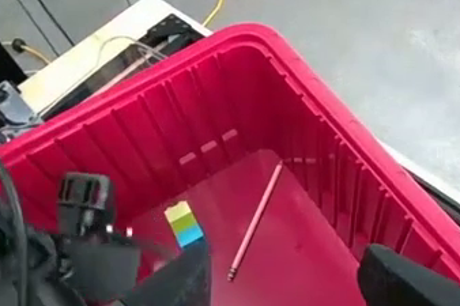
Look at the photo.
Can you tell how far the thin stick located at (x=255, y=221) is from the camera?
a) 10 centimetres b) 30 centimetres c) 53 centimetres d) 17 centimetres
c) 53 centimetres
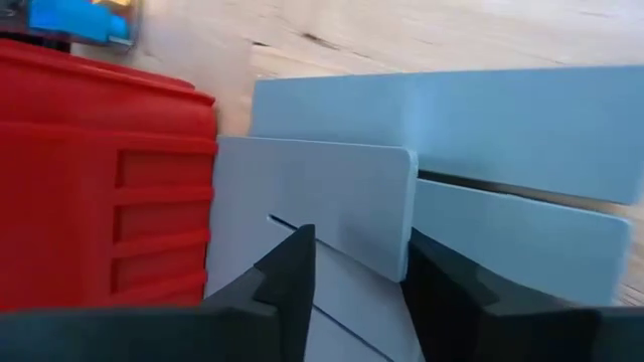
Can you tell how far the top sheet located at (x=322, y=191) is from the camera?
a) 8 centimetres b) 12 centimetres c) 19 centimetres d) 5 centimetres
b) 12 centimetres
